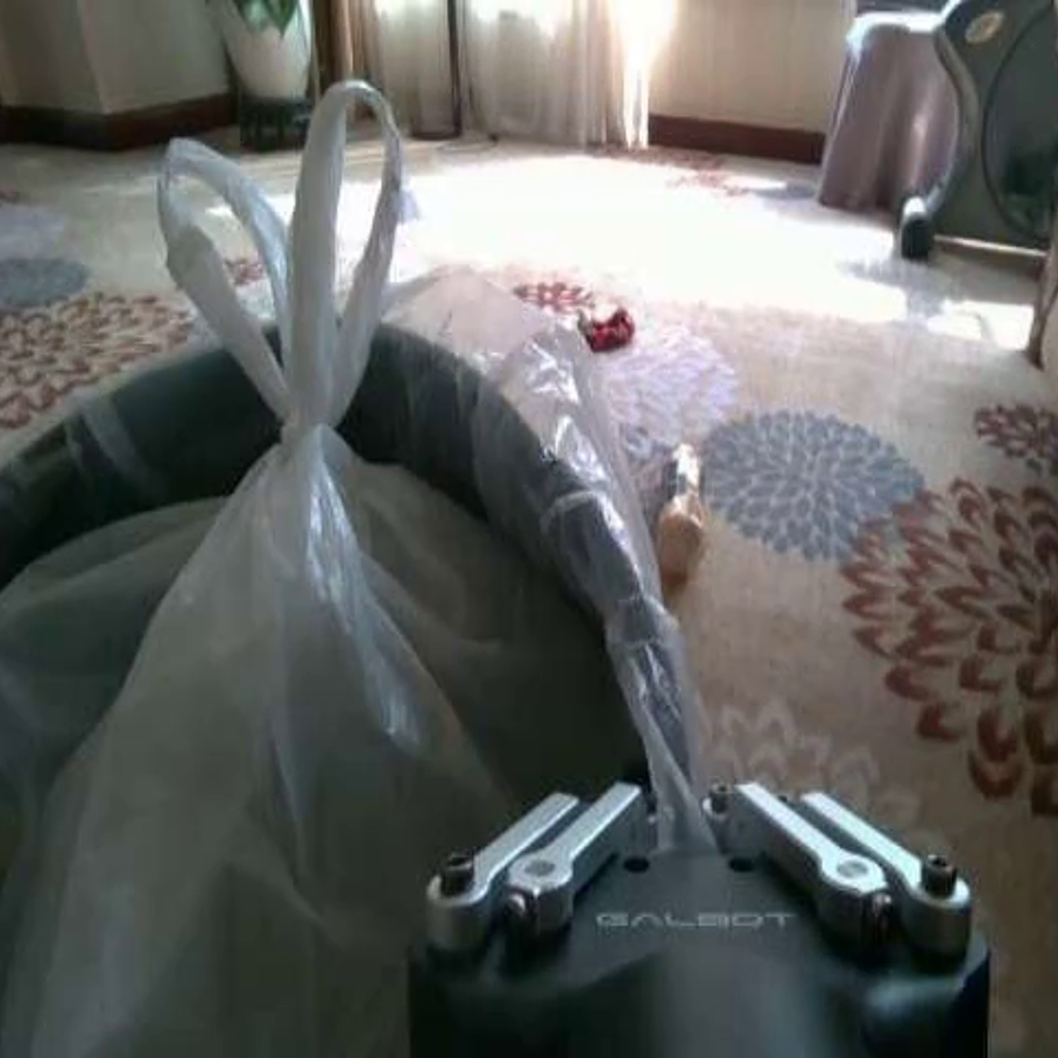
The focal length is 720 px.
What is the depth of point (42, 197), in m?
2.067
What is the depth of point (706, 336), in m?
1.510
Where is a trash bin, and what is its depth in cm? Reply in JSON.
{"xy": [190, 419], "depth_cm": 21.3}
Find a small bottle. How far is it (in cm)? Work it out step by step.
Location: (679, 538)
Endpoints: (676, 588), (685, 447)
Apparent size = sqrt((685 - 676)^2 + (588 - 447)^2) = 141 px
Actual size ≈ 18.3 cm
Depth = focal length * actual size / apparent size = 720 * 18.3 / 141 = 93.4 cm
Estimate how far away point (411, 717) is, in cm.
16.5
